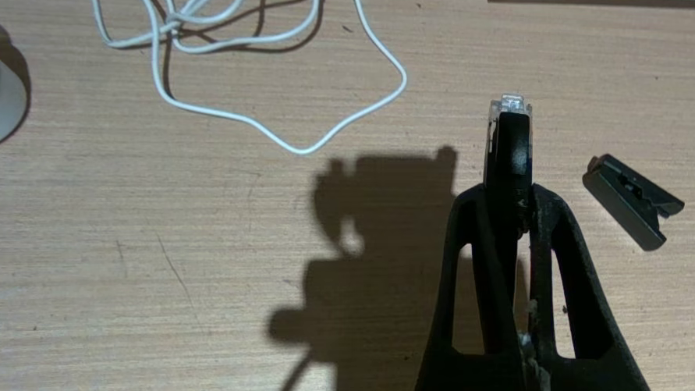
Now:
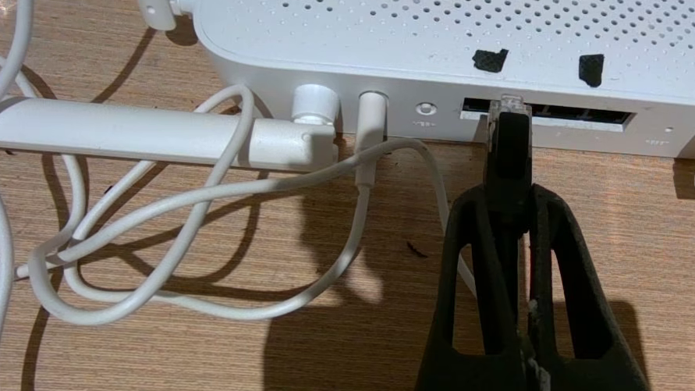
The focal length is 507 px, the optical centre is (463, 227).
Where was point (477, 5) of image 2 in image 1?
out of view
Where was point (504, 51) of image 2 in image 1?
out of view
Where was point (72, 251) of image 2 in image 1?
[186, 16]
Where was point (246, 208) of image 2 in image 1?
[257, 12]
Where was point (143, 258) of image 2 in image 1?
[209, 36]
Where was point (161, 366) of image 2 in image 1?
[226, 82]
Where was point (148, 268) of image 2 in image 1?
[212, 40]
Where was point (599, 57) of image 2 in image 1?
out of view
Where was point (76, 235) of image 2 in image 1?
[176, 23]
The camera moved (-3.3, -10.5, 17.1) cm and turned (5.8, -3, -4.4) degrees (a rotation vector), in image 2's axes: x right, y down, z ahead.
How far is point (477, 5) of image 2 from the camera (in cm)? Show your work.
Same point in image 1: out of view, so can't triangulate
Depth ≈ 15.6 cm
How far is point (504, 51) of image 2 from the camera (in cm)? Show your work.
Same point in image 1: out of view, so can't triangulate
Depth ≈ 14.9 cm
